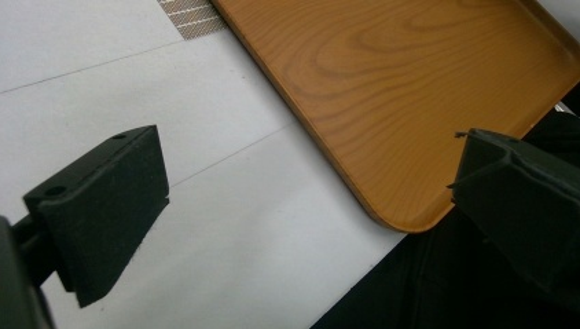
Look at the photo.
1. Please report the distance between the lens and the point at 331,176.
about 20.3 cm
2. Which is nearest the camera out of the point at 340,170 and the point at 51,163?
the point at 51,163
3. Do you think the point at 202,70 or the point at 223,204 is closer to the camera?
the point at 223,204
4. Distance of the point at 283,172 from the lens?
about 19.3 cm
5. Work out how far the point at 527,196 is from the camera's viewpoint.
about 6.6 cm
6. how far between the point at 340,170 and the point at 202,70
about 11.6 cm
7. How far off is the point at 331,176 from the point at 527,196?
about 13.9 cm
